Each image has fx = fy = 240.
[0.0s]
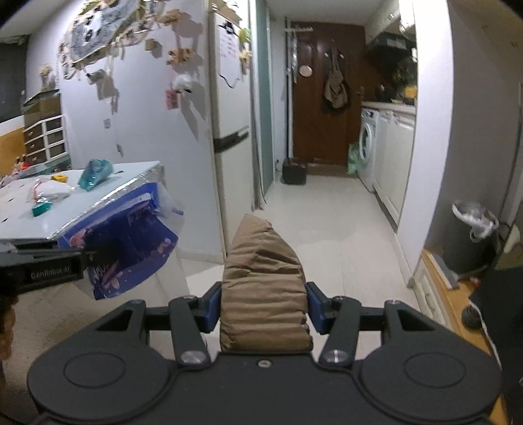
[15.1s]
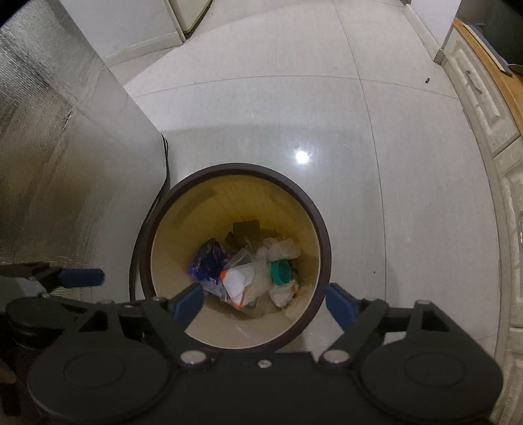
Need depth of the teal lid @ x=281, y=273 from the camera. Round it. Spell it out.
Eighteen inches.
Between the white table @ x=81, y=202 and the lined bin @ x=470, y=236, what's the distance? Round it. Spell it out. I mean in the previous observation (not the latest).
Forty-nine inches.
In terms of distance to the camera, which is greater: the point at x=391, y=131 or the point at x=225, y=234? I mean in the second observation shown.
The point at x=391, y=131.
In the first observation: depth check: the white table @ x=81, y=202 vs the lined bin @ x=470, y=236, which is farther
The lined bin.
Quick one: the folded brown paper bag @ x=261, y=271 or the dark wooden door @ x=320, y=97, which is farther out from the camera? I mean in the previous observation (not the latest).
The dark wooden door.
